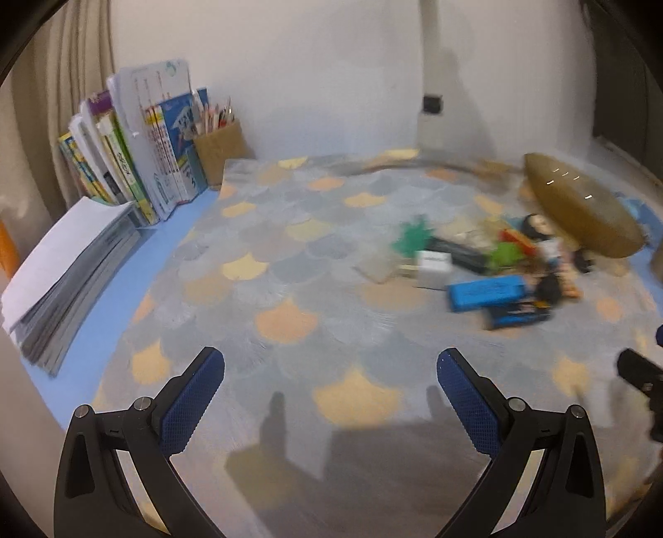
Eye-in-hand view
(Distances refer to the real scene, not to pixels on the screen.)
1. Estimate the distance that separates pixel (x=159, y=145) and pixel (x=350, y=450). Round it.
around 49 centimetres
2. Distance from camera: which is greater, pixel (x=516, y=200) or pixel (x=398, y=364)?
pixel (x=516, y=200)
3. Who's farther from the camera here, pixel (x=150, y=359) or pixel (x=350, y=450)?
pixel (x=150, y=359)
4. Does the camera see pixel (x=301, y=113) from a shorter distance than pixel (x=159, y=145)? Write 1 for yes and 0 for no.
0
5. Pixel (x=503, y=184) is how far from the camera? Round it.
around 36 centimetres
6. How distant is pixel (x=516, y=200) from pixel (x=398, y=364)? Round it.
around 36 centimetres
